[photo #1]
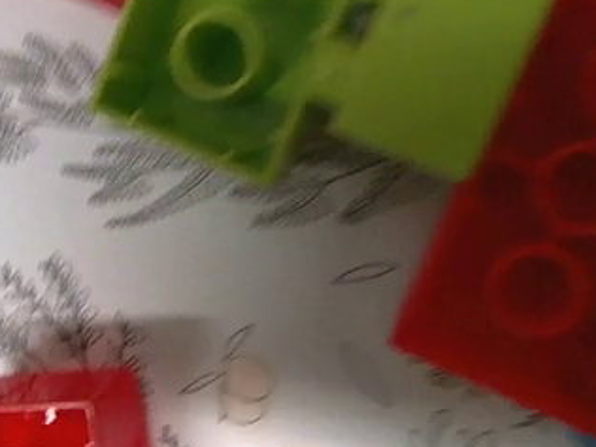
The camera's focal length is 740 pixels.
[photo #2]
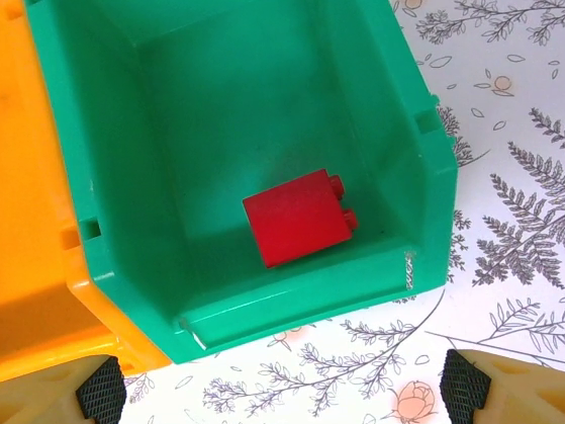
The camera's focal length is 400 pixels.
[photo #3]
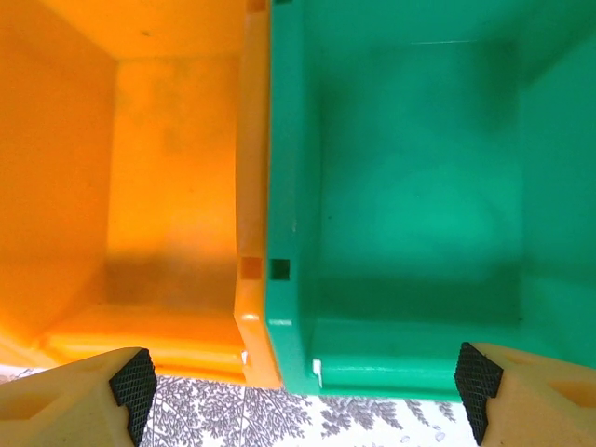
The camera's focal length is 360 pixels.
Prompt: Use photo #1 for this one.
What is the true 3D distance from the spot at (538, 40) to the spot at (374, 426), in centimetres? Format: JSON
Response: {"result_cm": 7.1}

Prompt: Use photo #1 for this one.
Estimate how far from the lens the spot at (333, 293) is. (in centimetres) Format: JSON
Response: {"result_cm": 13.5}

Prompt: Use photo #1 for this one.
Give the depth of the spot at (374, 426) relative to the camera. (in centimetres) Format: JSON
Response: {"result_cm": 13.6}

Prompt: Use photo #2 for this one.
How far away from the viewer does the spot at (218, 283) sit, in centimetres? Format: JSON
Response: {"result_cm": 19.8}

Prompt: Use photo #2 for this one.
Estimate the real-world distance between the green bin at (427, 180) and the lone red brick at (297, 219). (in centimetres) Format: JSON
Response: {"result_cm": 6.0}

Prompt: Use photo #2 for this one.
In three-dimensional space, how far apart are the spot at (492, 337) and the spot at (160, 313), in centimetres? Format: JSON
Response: {"result_cm": 15.2}

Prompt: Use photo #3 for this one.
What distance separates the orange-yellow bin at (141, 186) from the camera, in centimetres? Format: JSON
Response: {"result_cm": 20.4}

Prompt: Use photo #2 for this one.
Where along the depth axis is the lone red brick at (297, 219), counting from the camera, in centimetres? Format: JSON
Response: {"result_cm": 16.7}

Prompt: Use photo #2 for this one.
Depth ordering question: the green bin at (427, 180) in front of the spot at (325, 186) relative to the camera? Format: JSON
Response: {"result": true}

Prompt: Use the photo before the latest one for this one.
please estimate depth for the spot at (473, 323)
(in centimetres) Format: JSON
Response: {"result_cm": 18.7}

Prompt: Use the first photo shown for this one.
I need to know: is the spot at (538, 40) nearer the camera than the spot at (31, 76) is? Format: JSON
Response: {"result": true}

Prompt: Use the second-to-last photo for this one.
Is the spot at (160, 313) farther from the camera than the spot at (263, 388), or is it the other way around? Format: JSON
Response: {"result": "spot at (263, 388)"}

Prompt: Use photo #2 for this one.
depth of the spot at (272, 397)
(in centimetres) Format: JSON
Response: {"result_cm": 19.4}

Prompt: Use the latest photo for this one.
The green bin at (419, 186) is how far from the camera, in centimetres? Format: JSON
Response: {"result_cm": 18.4}

